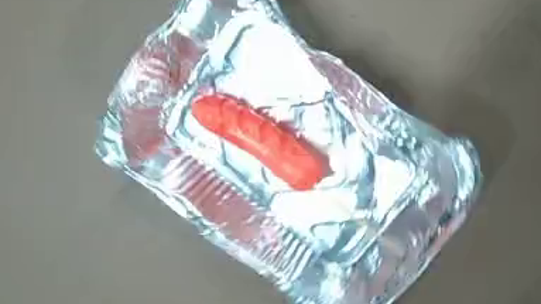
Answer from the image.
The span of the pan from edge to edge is 14.5 centimeters.
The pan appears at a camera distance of 39.0 centimeters.
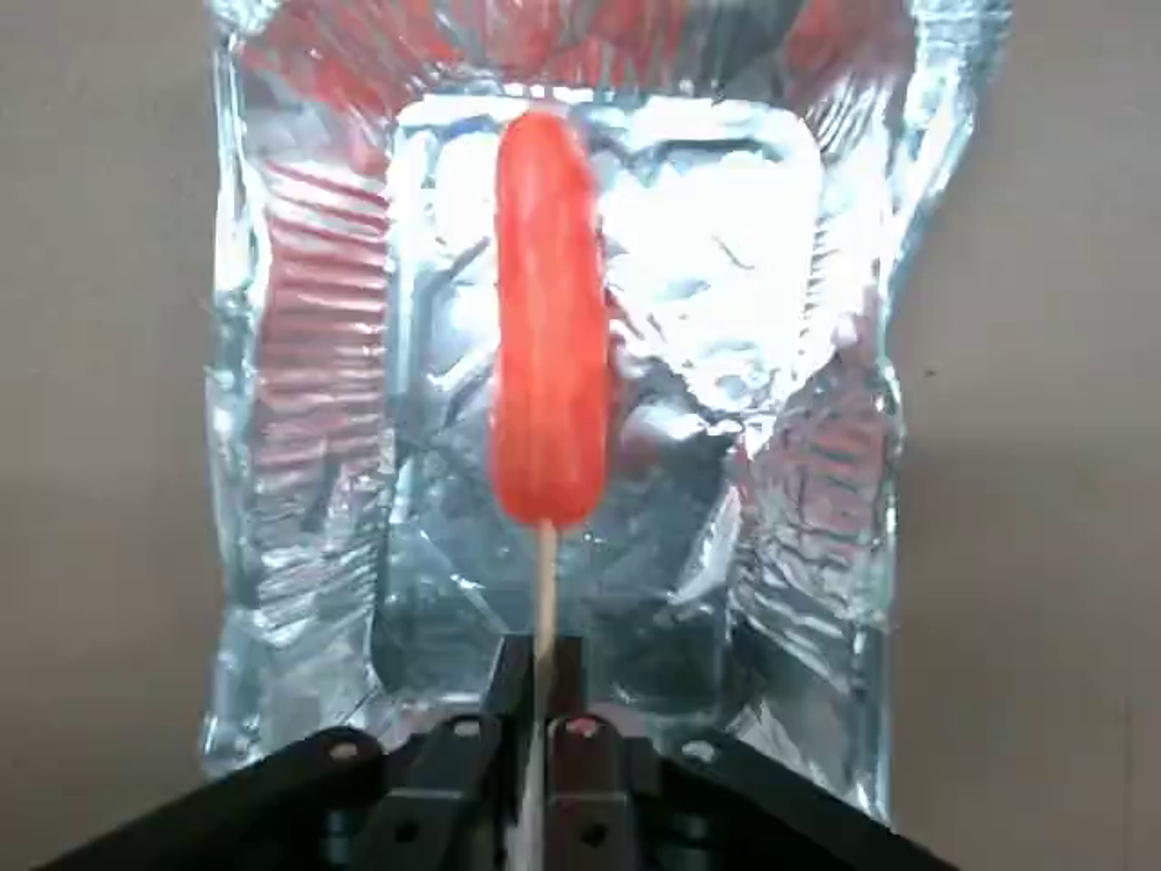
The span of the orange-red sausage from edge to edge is 2.5 centimeters.
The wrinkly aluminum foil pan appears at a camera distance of 16.4 centimeters.
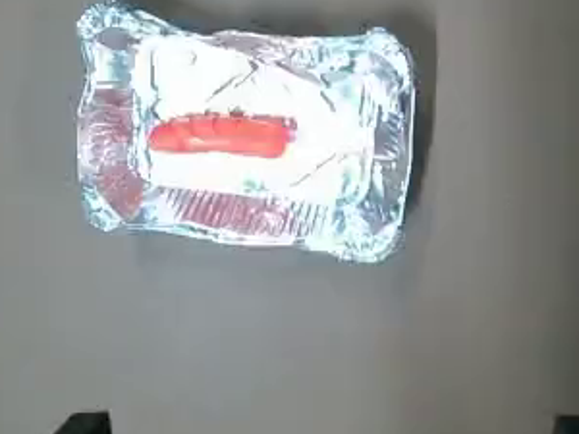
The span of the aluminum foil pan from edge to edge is 14.4 centimeters.
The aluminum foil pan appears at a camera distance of 52.4 centimeters.
